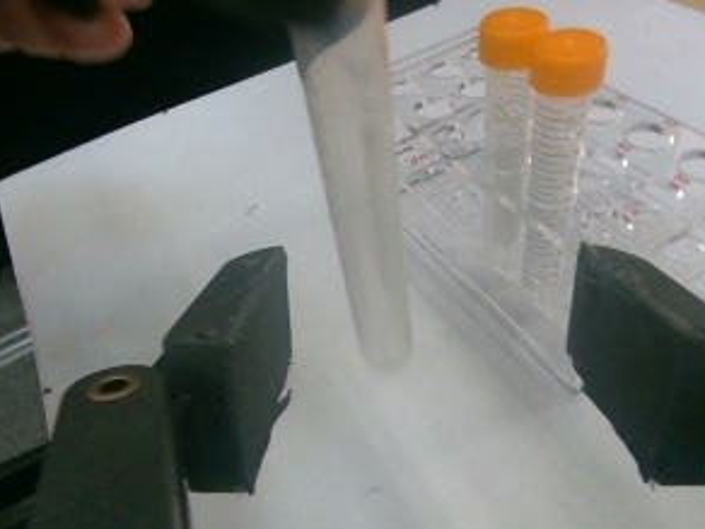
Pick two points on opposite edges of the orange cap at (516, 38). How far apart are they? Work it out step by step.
Real size ≈ 1.7 cm
Opposite edges: (479, 38), (537, 38)
Size in pixels = 537 − 479 = 58 px
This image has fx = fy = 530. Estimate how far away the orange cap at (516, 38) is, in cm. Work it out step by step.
Depth = focal length × real size ÷ size in pixels = 530 × 1.7 ÷ 58 = 15.5 cm
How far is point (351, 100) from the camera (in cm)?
10.2
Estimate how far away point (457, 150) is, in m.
0.206
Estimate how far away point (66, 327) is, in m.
0.262
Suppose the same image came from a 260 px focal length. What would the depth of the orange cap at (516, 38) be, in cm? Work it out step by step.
Depth = focal length × real size ÷ size in pixels = 260 × 1.7 ÷ 58 = 7.6 cm
